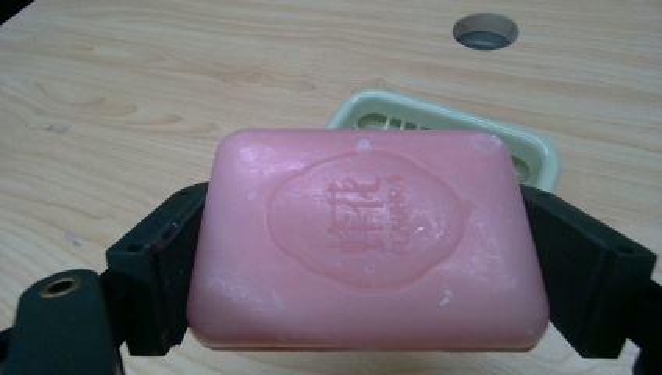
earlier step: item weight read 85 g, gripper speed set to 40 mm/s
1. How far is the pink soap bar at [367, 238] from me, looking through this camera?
0.073 m
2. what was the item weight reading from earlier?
the item weight read 85 g.
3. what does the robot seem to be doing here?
moving a bar of soap
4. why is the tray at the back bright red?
it's not red, the tray at the back is pale green.
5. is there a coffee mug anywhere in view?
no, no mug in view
